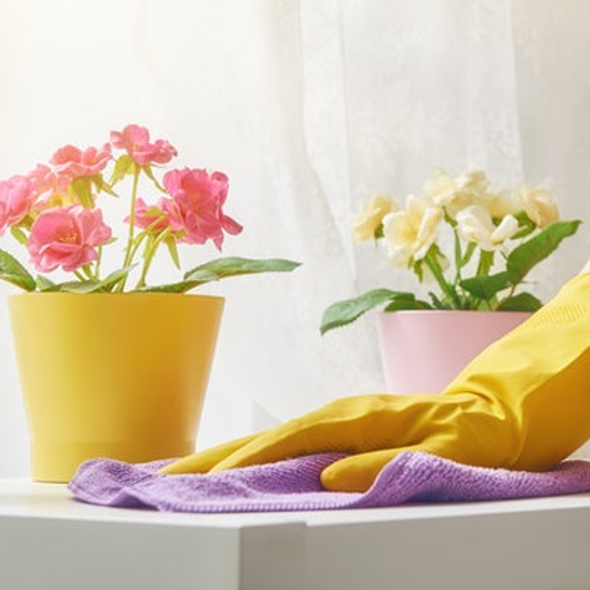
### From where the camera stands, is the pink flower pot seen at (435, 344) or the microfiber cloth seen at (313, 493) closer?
microfiber cloth

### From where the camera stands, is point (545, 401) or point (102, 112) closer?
point (545, 401)

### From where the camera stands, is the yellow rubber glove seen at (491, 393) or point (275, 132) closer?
yellow rubber glove seen at (491, 393)

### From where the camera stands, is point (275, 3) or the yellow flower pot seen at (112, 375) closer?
yellow flower pot seen at (112, 375)

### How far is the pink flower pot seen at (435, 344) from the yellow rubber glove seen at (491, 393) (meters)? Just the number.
0.44

